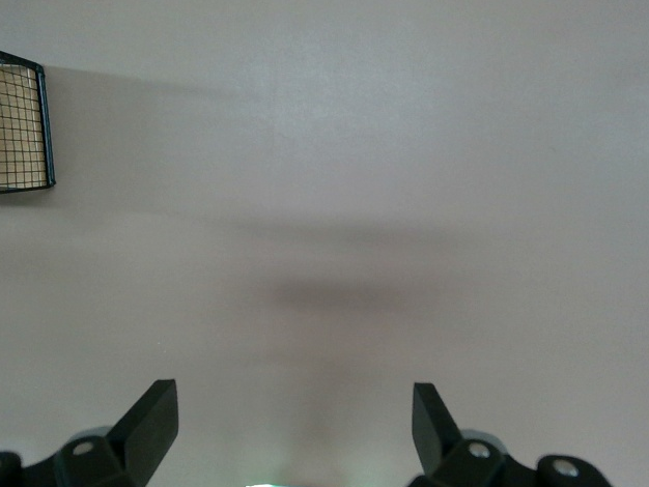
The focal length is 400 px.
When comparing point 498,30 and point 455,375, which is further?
point 455,375

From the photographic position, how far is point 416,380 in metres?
0.60

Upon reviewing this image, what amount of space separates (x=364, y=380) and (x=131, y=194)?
432mm

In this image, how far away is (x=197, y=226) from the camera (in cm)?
56.2

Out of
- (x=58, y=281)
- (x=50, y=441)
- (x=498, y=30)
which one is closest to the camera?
(x=498, y=30)

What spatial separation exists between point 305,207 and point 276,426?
34.8 cm

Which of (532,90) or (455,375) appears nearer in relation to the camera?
(532,90)

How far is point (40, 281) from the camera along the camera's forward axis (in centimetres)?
58.5

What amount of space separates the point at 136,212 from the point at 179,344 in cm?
20.4

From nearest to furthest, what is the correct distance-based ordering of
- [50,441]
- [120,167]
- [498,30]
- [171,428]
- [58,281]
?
[171,428], [498,30], [120,167], [58,281], [50,441]

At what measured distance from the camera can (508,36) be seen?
1.642ft

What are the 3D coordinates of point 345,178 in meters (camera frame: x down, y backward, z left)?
(-0.087, -0.543, -0.029)

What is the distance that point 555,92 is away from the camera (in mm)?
513

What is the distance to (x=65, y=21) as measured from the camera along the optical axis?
0.51 metres

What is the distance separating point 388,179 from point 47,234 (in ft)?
1.60

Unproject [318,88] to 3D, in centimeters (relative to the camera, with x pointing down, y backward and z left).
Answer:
(-20.0, -51.9, 0.7)

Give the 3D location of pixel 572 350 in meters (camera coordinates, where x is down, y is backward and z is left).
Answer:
(0.160, -0.589, -0.369)

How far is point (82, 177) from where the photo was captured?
55.1 cm

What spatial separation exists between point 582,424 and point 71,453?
72.4cm

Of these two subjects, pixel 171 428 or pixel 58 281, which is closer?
pixel 171 428

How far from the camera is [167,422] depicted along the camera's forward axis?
14.4 centimetres

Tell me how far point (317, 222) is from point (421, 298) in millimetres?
186

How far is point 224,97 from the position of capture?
1.720 feet
